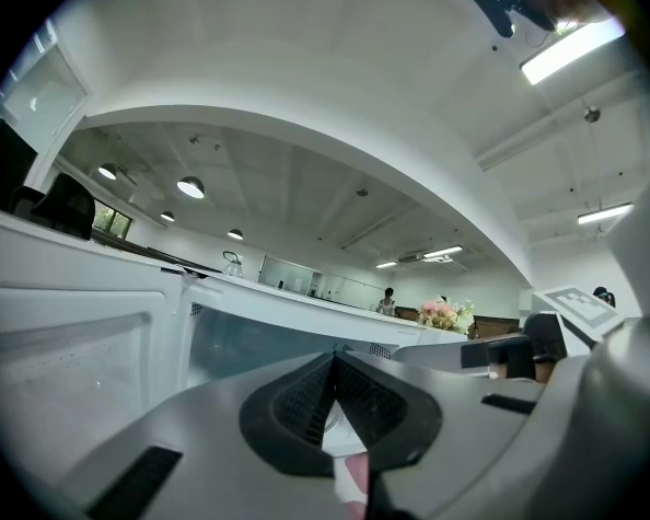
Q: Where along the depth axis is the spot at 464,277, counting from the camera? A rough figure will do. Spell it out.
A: twelve feet
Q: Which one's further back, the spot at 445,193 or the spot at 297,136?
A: the spot at 445,193
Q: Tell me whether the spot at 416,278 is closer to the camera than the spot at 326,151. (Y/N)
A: N
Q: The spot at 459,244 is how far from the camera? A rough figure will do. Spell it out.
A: ten feet
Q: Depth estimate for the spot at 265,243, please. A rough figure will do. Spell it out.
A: fourteen feet
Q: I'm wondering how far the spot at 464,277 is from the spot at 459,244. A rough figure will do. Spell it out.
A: four feet
